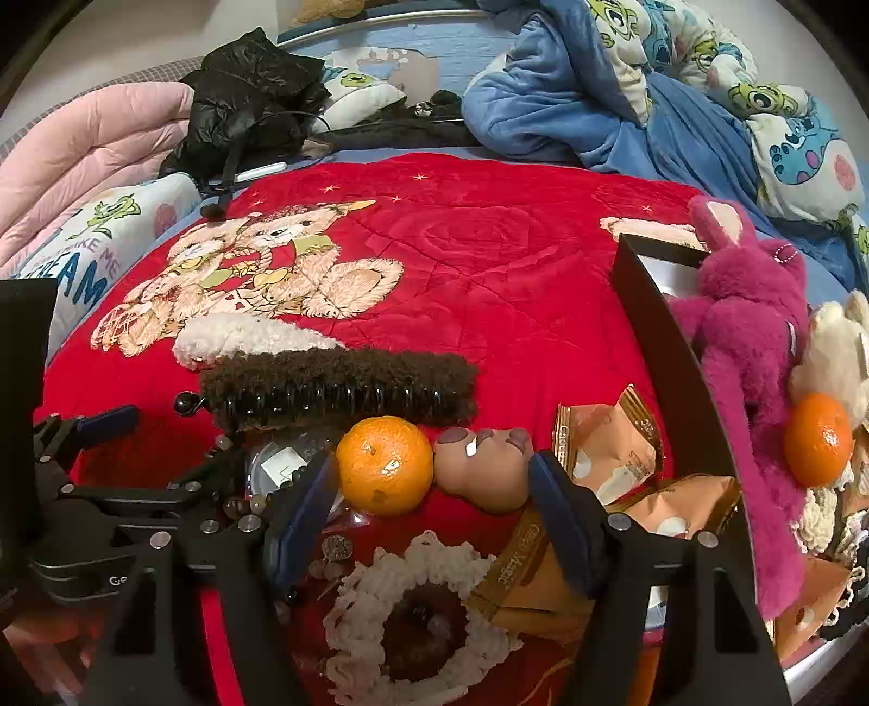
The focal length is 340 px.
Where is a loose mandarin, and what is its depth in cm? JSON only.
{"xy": [385, 464], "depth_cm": 11.3}
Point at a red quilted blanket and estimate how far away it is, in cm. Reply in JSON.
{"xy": [489, 260], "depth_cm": 25.9}
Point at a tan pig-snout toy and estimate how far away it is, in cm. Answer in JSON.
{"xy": [483, 466], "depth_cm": 11.4}
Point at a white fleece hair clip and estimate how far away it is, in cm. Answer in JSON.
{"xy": [244, 334], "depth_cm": 15.5}
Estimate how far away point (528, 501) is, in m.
0.117
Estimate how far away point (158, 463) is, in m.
0.134
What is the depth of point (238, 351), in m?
0.149
